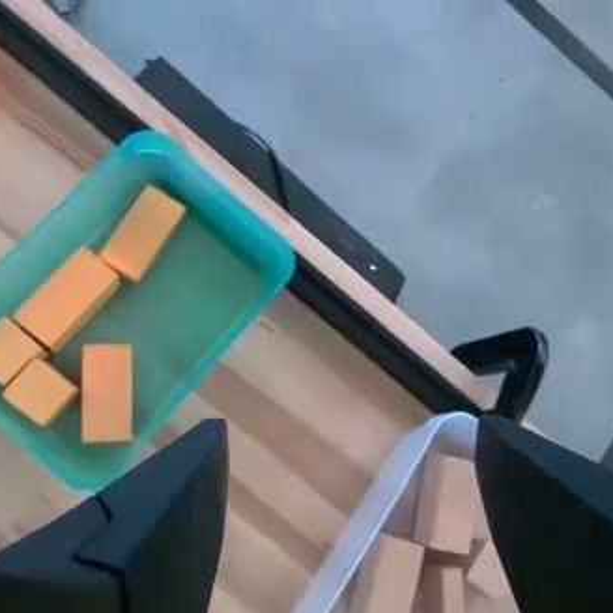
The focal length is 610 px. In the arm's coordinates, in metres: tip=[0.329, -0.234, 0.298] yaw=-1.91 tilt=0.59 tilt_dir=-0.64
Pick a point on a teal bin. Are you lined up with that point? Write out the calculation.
Teal bin: pixel (105, 337)
Going straight down, the gripper lands at: (226, 456)
Gap right in the picture ≈ -0.082 m
Gap up in the picture ≈ 0.077 m
Picture right, in the arm's axes = (cos(yaw), sin(yaw)) = (cos(-1.91), sin(-1.91)) = (-0.333, -0.943)
Picture up, in the arm's axes = (-sin(yaw), cos(yaw)) = (0.943, -0.333)
Move = gap right * picture right + gap up * picture up = -0.082 * (-0.333, -0.943) + 0.077 * (0.943, -0.333) = (0.100, 0.052) m
Target = tip + move = (0.329, -0.234) + (0.100, 0.052) = (0.429, -0.182) m
Distance to move = sqrt(0.100^2 + 0.052^2) = 0.113 m
Lined up (within 0.02 m)? 0.113 >= 0.02, so no
